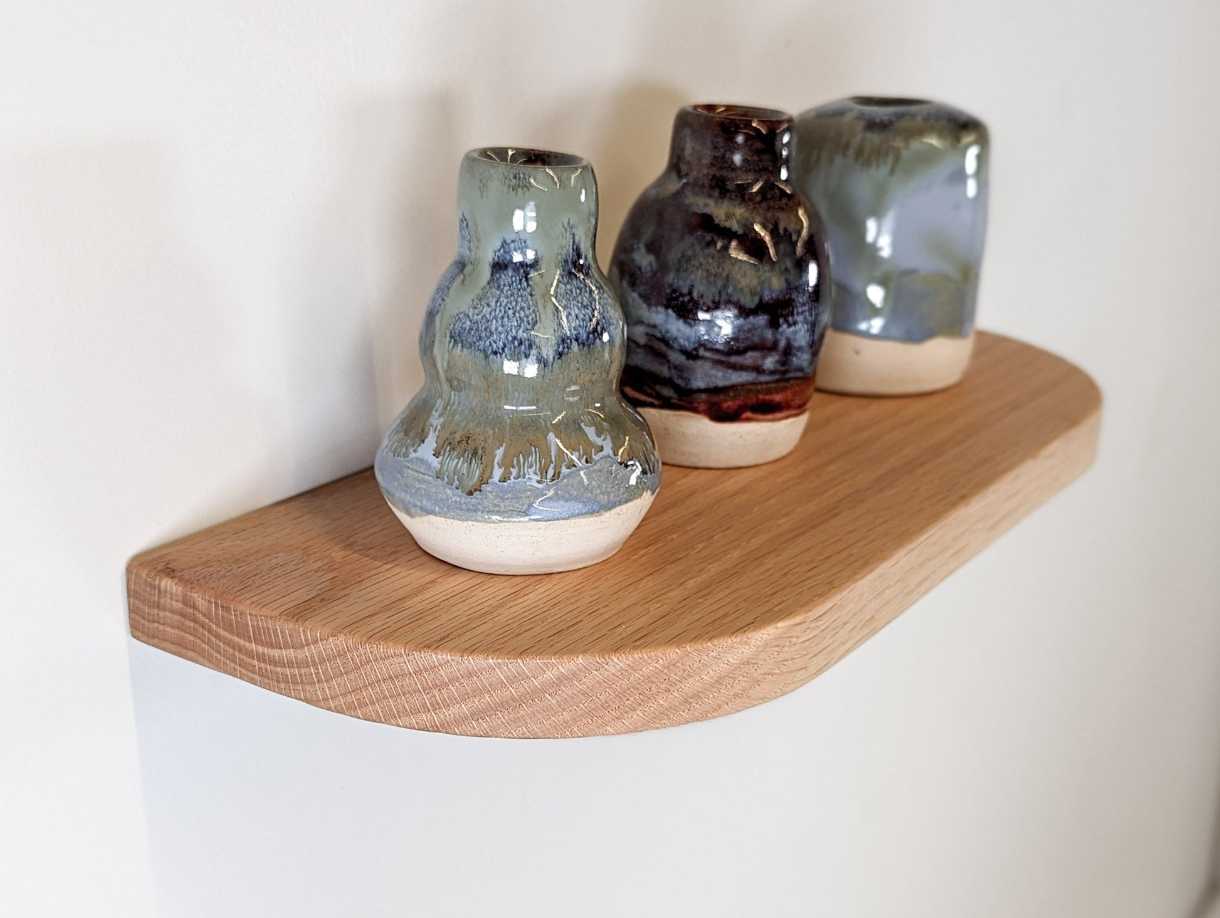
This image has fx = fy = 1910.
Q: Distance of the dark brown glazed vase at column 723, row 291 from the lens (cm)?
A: 55.3cm
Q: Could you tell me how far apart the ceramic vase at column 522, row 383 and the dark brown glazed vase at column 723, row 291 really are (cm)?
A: 8.6cm
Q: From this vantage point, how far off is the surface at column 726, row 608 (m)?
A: 0.502m
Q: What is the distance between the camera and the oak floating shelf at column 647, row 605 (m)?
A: 0.503m
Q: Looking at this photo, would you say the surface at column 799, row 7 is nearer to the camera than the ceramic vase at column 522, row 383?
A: no
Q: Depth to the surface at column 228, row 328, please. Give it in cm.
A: 51.5cm
